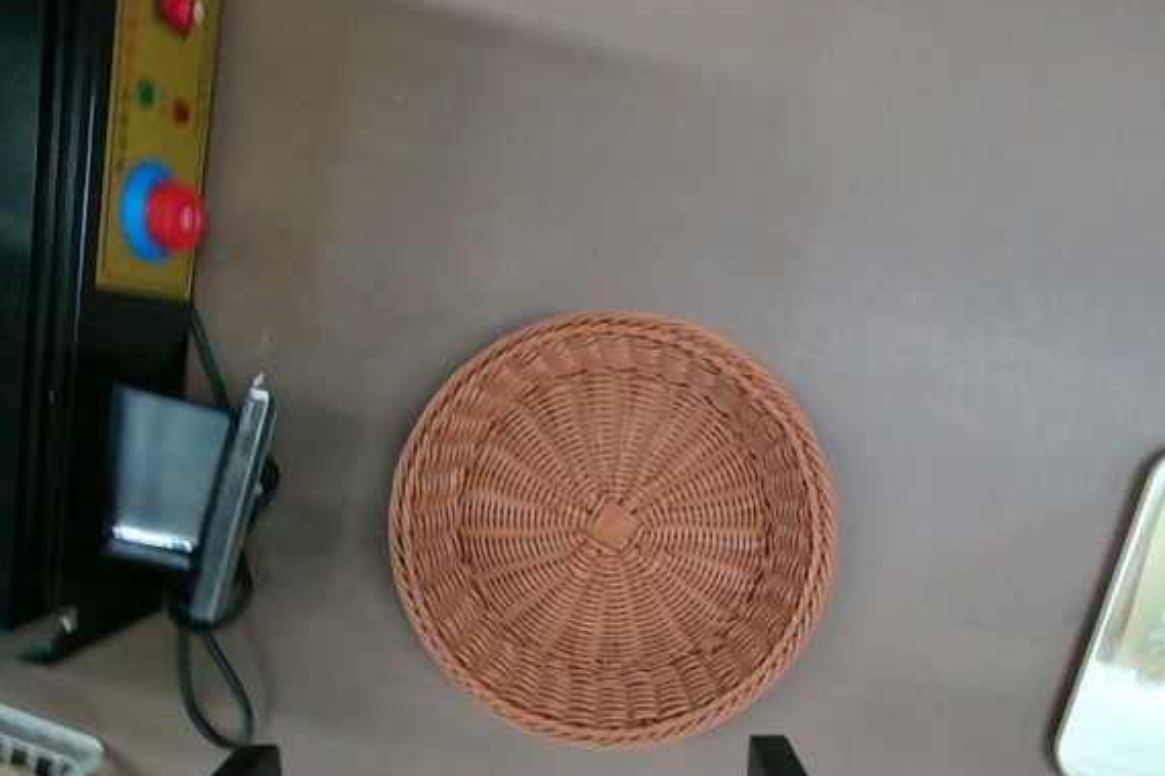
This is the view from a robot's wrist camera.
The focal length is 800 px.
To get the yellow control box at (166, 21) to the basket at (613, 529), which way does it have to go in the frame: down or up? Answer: down
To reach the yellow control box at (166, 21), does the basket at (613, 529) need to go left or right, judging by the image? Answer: left
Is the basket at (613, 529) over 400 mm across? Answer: no
